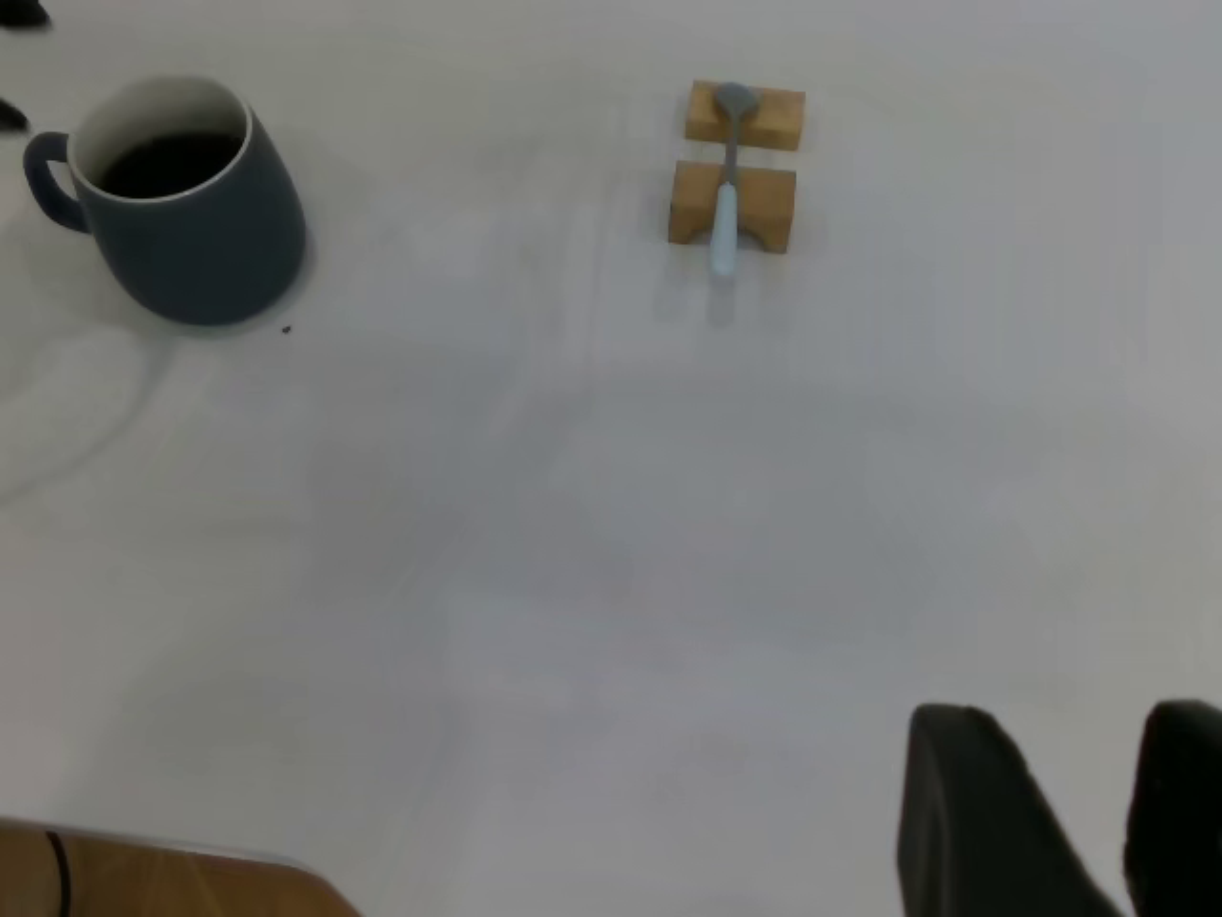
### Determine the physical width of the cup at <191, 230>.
It measures about 8.9 cm.

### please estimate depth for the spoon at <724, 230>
It's roughly 54.8 cm from the lens.

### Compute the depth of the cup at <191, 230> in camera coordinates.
50.0 cm from the camera.

